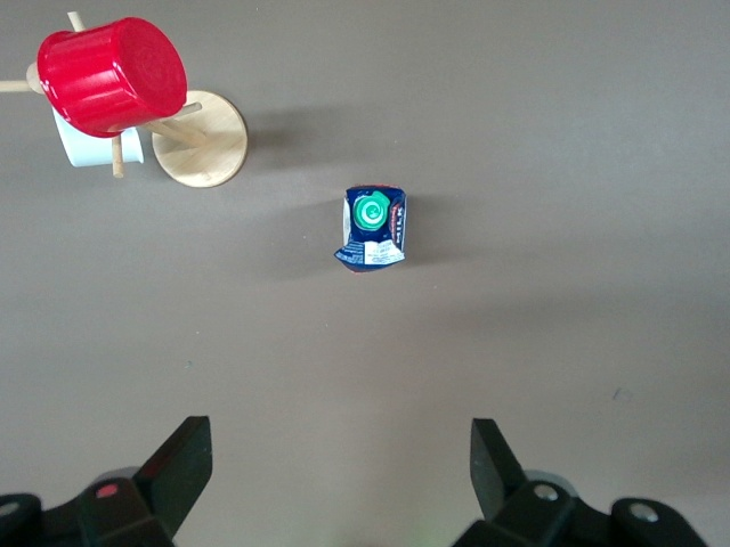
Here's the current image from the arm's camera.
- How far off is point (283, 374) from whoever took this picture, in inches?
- Roughly 24.9 inches.
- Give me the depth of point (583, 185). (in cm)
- 58.9 centimeters from the camera.
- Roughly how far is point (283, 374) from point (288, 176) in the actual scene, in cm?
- Straight line: 27.8 centimeters.
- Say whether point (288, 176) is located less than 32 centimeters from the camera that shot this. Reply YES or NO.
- NO
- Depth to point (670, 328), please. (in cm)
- That's 61.7 centimeters.
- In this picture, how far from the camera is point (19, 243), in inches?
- I'd estimate 23.9 inches.
